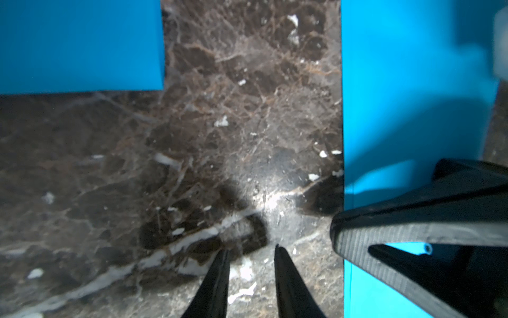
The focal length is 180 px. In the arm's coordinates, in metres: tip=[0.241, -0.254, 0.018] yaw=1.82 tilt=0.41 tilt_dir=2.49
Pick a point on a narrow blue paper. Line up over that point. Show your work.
Narrow blue paper: at (412, 83)
Spot straight below the gripper: (247, 249)
Offset right in the image ~ 0.101 m
Offset up in the image ~ 0.086 m
Image right, in the arm's axes = (cos(yaw), sin(yaw)) = (cos(1.82), sin(1.82)) = (-0.247, 0.969)
Image up, in the arm's axes = (-sin(yaw), cos(yaw)) = (-0.969, -0.247)
Move = offset right * image right + offset up * image up = 0.101 * (-0.247, 0.969) + 0.086 * (-0.969, -0.247) = (-0.108, 0.077) m
New position = tip + move = (0.241, -0.254) + (-0.108, 0.077) = (0.133, -0.177) m
Distance to move = sqrt((-0.108)**2 + 0.077**2) = 0.133 m
Already lined up (within 0.02 m)? 0.133 >= 0.02, so no
